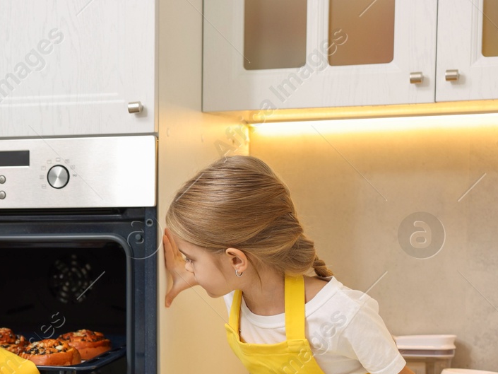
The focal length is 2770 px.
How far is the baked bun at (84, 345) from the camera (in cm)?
475.0
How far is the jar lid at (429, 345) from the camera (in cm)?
503.3
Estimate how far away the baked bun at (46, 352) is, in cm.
467.1
